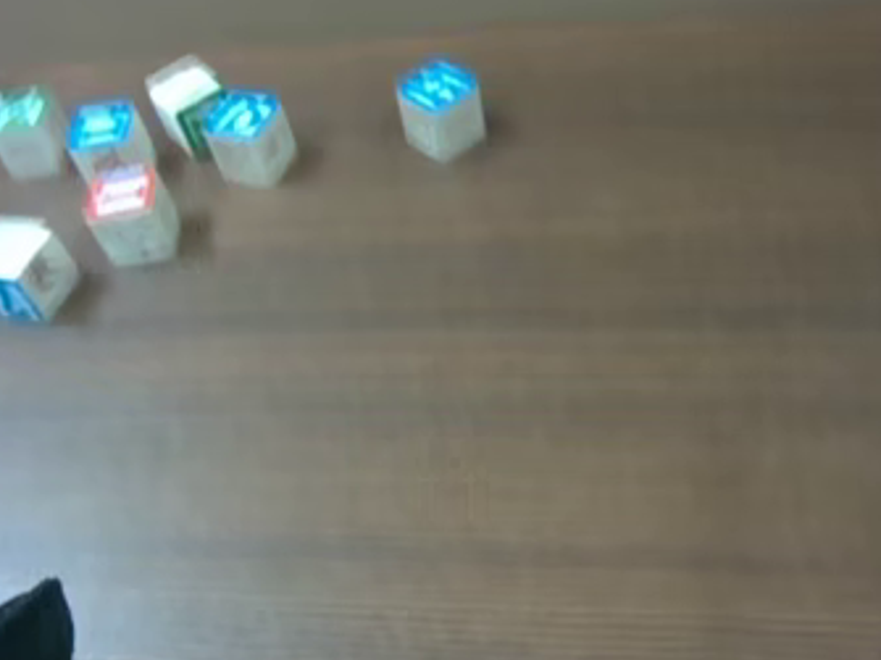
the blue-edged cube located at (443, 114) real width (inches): 1.5
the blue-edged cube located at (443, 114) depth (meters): 0.403
